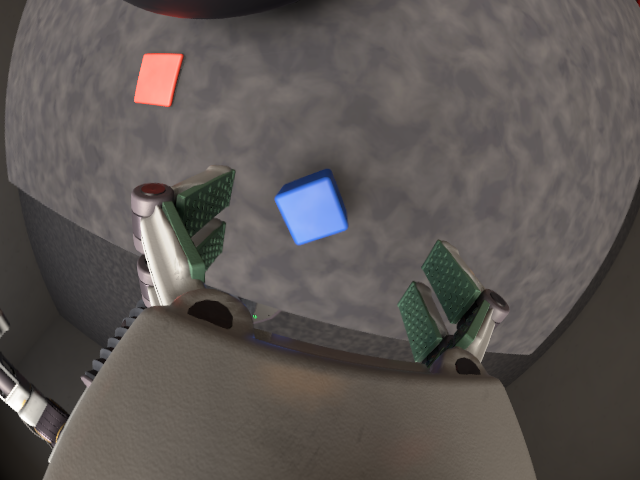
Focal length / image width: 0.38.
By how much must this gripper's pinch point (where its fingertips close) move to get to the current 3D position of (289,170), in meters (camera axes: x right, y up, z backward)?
(-0.039, 0.082, -0.138)

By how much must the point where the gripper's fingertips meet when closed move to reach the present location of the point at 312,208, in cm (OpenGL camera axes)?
(-1.1, 3.4, -10.6)

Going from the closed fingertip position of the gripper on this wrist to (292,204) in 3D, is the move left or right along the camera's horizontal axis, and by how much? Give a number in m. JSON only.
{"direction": "left", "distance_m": 0.031}

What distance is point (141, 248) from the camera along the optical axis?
68mm

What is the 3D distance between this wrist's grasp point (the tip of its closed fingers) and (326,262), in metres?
0.196

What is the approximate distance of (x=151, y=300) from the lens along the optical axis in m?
0.072

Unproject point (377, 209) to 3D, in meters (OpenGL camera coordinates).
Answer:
(0.069, 0.037, -0.284)

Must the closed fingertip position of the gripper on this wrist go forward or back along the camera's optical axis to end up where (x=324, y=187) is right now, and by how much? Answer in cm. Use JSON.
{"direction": "forward", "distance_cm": 9.5}

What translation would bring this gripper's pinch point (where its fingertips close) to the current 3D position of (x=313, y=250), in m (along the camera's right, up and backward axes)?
(-0.012, -0.011, -0.186)

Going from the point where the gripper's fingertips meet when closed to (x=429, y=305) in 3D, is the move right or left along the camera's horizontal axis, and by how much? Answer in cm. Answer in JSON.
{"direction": "right", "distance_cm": 5.5}

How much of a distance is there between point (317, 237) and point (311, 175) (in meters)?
0.068

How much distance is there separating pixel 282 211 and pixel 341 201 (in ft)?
0.209

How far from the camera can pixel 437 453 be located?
23 millimetres

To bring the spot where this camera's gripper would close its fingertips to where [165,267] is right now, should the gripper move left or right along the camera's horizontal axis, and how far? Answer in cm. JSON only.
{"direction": "left", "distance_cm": 4.0}

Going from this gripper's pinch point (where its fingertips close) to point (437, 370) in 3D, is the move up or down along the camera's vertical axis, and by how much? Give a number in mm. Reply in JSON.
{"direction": "down", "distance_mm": 26}

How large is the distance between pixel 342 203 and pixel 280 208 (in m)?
0.068

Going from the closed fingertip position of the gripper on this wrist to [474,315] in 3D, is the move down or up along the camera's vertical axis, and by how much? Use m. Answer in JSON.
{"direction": "down", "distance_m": 0.023}

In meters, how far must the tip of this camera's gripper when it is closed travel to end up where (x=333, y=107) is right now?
0.177

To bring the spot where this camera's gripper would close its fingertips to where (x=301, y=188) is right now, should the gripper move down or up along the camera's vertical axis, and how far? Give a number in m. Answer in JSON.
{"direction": "up", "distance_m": 0.052}

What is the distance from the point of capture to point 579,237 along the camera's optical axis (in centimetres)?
27.3
